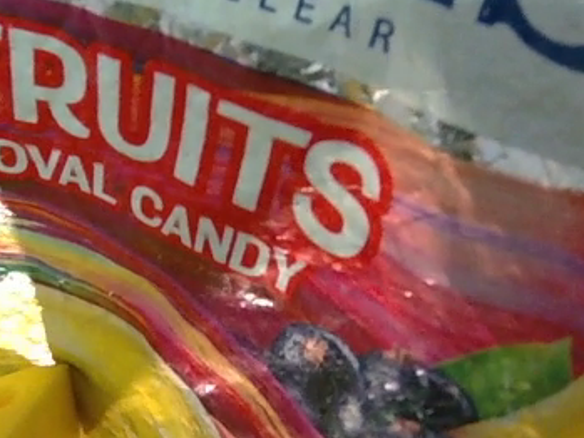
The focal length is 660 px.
| distance from the red-orange packet near [220, 164] to the surface at [243, 248] | 9 mm |
| camera range to the red-orange packet near [220, 164] | 62 mm |
| measured depth of the surface at [96, 393] | 81 mm |
| measured depth of the surface at [30, 266] | 76 mm |
| the surface at [30, 266]–the surface at [34, 122] distance | 19 mm |
